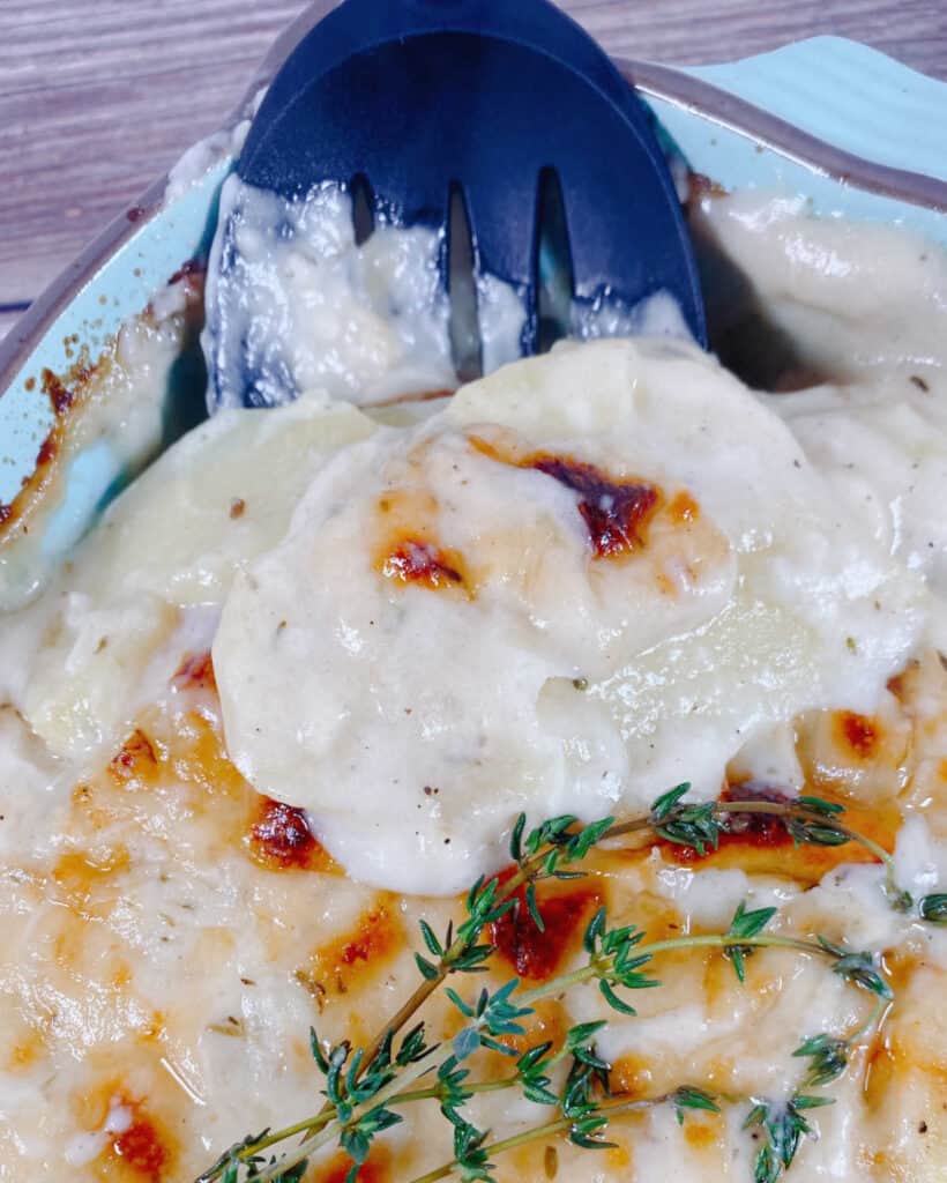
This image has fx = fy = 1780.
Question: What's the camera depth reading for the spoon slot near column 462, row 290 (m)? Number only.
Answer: 0.250

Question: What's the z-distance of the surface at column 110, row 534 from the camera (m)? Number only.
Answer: 0.240

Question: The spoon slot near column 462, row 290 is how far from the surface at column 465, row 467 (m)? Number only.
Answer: 0.048

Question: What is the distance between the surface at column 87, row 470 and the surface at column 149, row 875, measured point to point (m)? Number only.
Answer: 0.060

